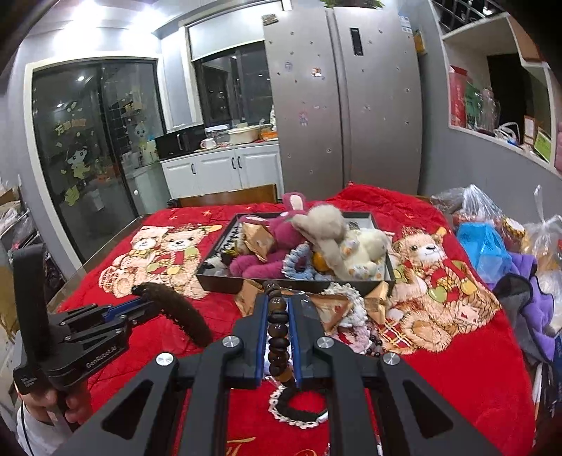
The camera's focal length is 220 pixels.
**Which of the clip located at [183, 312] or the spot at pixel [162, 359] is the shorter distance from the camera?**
The spot at pixel [162, 359].

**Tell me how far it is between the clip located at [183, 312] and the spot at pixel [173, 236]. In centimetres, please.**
36.6 cm.

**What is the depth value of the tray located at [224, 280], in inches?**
12.8 in.

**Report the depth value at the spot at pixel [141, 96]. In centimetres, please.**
166.4 cm.

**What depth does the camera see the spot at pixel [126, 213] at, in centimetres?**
173.0 cm.

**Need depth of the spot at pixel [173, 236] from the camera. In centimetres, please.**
52.7 cm.

